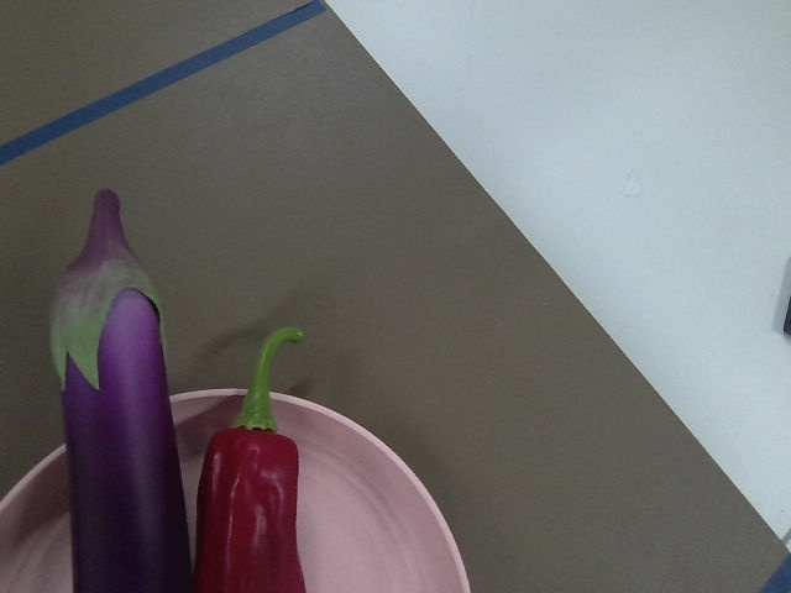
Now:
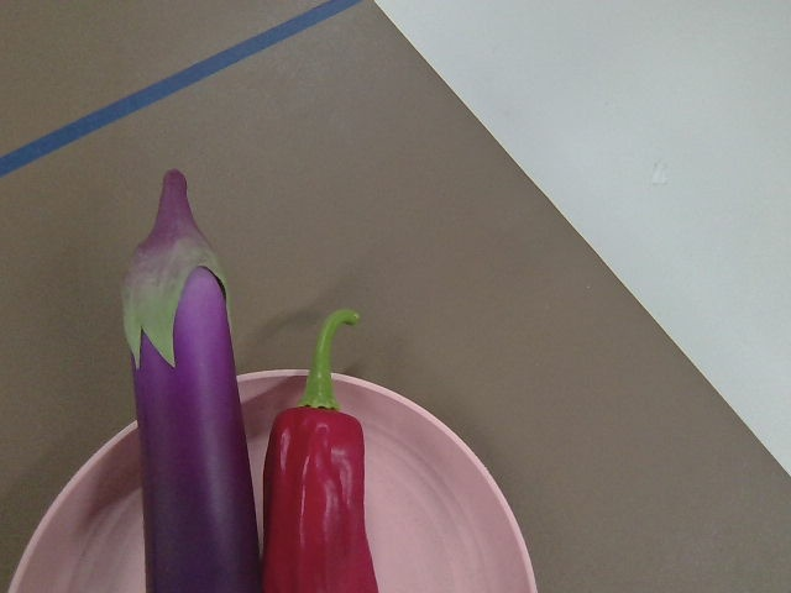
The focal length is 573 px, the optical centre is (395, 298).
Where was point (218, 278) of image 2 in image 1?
[149, 299]
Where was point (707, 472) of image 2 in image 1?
[659, 491]
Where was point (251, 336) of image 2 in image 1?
[198, 352]
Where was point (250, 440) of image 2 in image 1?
[188, 460]
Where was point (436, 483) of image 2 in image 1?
[379, 503]
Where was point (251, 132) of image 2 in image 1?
[205, 145]
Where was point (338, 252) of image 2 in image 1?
[289, 267]
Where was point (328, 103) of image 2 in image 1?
[284, 115]
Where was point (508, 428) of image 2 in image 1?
[457, 446]
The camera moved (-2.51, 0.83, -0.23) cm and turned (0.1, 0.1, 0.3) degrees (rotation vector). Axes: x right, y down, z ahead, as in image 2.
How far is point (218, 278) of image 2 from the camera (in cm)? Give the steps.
Match in image 1: (149, 299)
Lens distortion: small
Without the rotation = (149, 299) rotated by (-0.1, -0.1, -0.3) degrees = (148, 301)
Parallax in x = 148 - 218 = -70 px
Pixels from centre = 148 - 395 = -247 px
Depth = (focal length × move right - pixels from centre × move ahead) / parallax = (573 × (-2.51) - (-247) × (-0.23)) / (-70) = (-1438.23 - 56.81) / (-70) = -1495.04 / (-70) = 21.4 cm
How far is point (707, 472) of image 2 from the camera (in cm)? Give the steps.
Match in image 1: (659, 491)
Lens distortion: small
Without the rotation = (659, 491) rotated by (-0.1, -0.1, -0.3) degrees = (659, 491)
Parallax in x = 659 - 707 = -48 px
Pixels from centre = 659 - 395 = 264 px
Depth = (focal length × move right - pixels from centre × move ahead) / parallax = (573 × (-2.51) - 264 × (-0.23)) / (-48) = (-1438.23 - (-60.72)) / (-48) = -1377.51 / (-48) = 28.7 cm
